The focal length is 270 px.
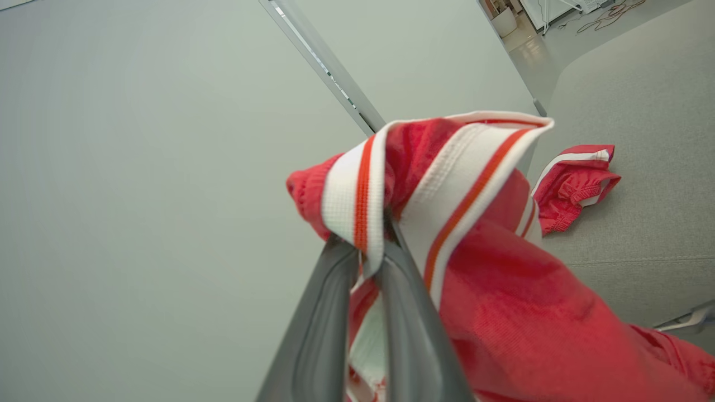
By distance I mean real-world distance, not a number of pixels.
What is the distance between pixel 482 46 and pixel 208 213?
128.6 cm

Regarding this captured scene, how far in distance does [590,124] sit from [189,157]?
2.990 feet

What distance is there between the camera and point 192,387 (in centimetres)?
41.9

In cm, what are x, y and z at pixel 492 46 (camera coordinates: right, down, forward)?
(62.4, -67.8, 125.5)

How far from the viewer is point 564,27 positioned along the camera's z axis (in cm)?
313.4

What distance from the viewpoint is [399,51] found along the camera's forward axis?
875 millimetres

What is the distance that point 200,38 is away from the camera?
52.9cm

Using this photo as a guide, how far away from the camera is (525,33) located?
4.179 meters

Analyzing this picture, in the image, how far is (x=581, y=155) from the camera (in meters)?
0.467

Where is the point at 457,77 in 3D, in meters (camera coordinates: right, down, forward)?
(0.378, -0.432, 1.033)

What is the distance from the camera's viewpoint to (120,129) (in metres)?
0.429

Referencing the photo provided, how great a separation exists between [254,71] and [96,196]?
1.209 ft

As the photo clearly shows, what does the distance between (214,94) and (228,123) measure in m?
0.062

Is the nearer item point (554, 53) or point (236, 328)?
point (236, 328)

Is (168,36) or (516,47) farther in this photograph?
(516,47)

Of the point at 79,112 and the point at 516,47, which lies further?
the point at 516,47

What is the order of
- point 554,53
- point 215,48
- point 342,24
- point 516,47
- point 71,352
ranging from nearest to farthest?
point 71,352 < point 215,48 < point 342,24 < point 554,53 < point 516,47

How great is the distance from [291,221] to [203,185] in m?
0.178

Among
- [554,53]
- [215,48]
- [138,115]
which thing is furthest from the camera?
[554,53]

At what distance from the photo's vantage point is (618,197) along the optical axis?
455 millimetres

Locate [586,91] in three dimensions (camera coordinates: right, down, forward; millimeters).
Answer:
(702, -307, 814)

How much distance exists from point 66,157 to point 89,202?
0.077 m

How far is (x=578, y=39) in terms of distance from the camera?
2600 millimetres
